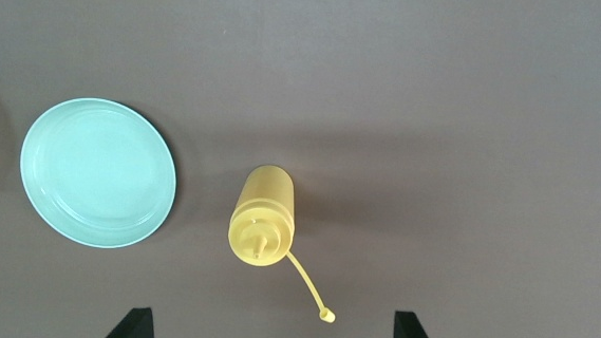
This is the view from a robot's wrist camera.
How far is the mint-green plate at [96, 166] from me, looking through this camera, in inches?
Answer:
21.1 in
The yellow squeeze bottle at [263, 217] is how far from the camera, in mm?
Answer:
389 mm
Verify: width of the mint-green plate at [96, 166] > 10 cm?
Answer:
yes
